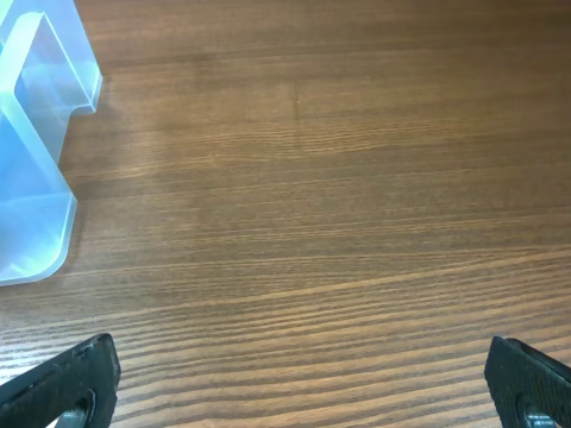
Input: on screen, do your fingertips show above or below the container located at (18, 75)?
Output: In the picture, the fingertips are below the container located at (18, 75).
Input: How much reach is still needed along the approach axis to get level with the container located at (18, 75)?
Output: Ignoring sideways offset, the container located at (18, 75) is ahead of the fingertips along the gripper's axis by 17.2 cm.
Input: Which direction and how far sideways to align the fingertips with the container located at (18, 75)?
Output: The left/right gap between the gripper fingers and the container located at (18, 75) measures 17.9 cm left.
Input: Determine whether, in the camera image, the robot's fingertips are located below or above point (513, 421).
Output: In the camera image, the robot's fingertips are above point (513, 421).
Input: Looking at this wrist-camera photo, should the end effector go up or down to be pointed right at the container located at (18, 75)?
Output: To aim directly at the container located at (18, 75), the end effector must shift, in its own camera frame, up.
